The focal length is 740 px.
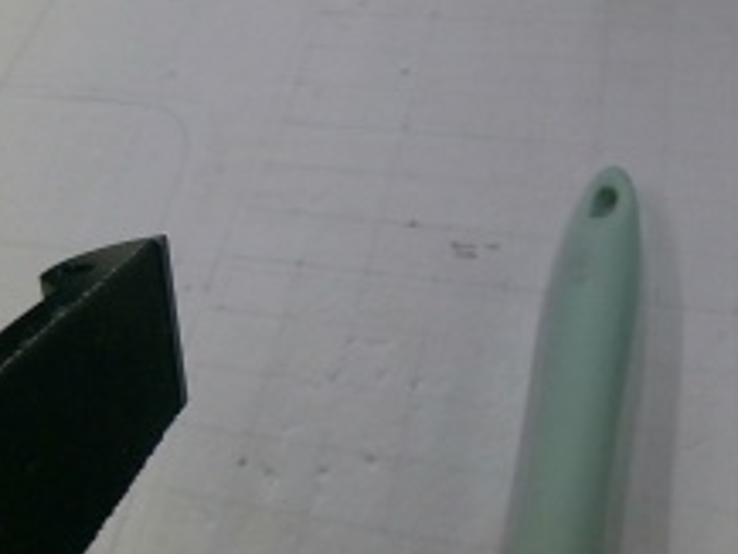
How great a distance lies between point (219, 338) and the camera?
0.252 m

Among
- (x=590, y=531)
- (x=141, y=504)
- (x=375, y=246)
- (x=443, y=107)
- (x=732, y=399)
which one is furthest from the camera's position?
(x=443, y=107)

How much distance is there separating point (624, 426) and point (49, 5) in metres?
0.307

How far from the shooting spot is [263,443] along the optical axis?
0.232 meters

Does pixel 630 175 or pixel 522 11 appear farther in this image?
pixel 522 11

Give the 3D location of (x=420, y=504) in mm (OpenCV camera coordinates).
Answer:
(15, 64, 214)

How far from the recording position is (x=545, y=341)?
0.226 metres

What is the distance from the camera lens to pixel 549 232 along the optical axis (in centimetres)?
24.3

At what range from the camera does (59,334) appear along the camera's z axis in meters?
0.073

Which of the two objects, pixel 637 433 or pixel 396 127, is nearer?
pixel 637 433

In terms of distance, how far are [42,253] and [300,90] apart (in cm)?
11.2

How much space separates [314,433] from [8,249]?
140 mm

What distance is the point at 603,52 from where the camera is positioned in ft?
0.891

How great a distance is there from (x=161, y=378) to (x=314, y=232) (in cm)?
17.3

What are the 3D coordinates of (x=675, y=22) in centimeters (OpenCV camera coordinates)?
(12.0, -10.0, 27.1)

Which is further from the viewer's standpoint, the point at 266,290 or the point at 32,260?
the point at 32,260

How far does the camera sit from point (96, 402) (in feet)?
0.260

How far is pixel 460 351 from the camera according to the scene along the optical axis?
9.12 inches

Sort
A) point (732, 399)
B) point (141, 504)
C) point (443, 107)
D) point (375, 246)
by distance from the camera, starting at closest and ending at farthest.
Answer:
1. point (732, 399)
2. point (141, 504)
3. point (375, 246)
4. point (443, 107)

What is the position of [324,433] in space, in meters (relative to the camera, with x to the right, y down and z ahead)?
(-0.012, 0.047, 0.230)

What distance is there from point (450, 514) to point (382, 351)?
0.177 ft

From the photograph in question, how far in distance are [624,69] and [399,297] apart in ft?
0.403

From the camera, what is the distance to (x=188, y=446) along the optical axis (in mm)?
237
